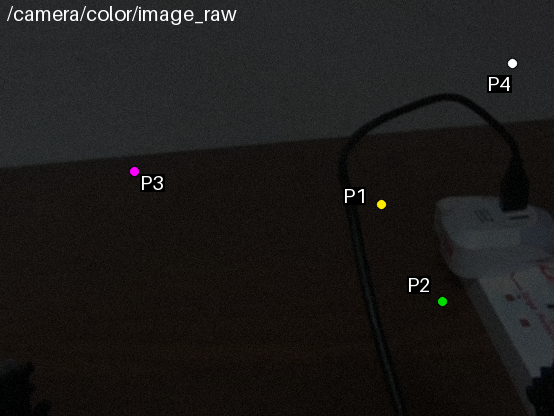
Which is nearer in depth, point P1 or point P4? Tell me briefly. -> Going with point P1.
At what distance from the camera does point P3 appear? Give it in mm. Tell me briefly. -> Close to 604 mm.
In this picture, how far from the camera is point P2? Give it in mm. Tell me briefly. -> Approximately 354 mm.
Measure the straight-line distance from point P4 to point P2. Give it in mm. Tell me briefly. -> Around 363 mm, point to point.
